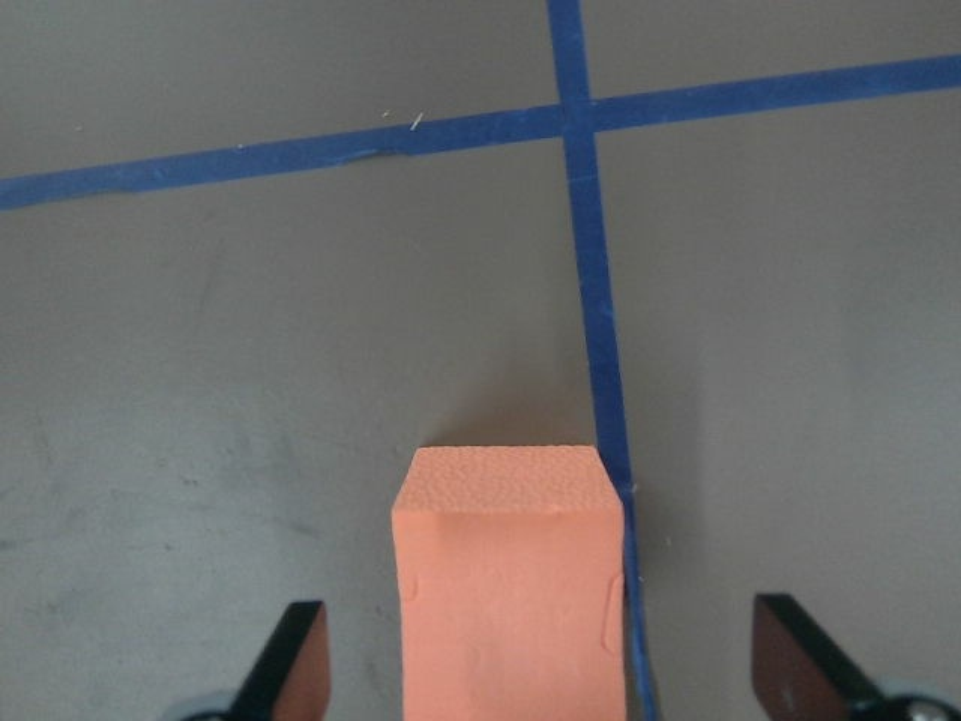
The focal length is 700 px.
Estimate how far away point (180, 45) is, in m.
0.21
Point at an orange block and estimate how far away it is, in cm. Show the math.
Location: (508, 532)
Opposite edges: (399, 585), (621, 582)
Apparent size = sqrt((621 - 399)^2 + (585 - 582)^2) = 222 px
True size: about 5.4 cm
Distance = focal length * true size / apparent size = 700 * 5.4 / 222 = 17.0 cm
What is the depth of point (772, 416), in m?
0.22
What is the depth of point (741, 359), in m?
0.22
